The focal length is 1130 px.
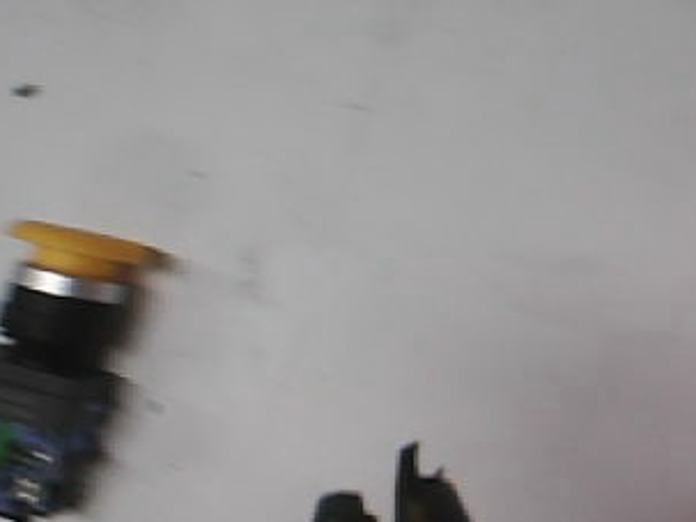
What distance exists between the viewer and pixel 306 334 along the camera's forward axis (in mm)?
309

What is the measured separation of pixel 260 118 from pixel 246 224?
0.030m

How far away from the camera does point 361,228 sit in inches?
12.14

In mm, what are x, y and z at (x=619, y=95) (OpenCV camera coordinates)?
(71, -43, 297)

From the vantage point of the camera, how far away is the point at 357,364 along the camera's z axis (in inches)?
12.02

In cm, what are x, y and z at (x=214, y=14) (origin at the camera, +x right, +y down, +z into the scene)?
(-3.8, -7.0, 32.3)

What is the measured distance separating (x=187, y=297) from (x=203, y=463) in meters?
0.046

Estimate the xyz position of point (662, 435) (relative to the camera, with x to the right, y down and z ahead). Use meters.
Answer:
(0.080, 0.044, 0.286)

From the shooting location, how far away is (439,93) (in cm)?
30.7

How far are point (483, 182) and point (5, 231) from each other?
14.0 centimetres

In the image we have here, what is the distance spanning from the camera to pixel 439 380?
0.300 m

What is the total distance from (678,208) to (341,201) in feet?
0.293

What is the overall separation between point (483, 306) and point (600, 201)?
41mm

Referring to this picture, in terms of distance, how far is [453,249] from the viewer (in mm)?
302

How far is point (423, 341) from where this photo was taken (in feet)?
0.991

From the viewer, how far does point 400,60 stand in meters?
0.310

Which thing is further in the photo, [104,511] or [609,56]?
[104,511]

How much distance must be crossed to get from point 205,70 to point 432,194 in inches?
2.96

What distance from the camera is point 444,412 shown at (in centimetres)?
29.9

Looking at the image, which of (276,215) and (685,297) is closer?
(685,297)
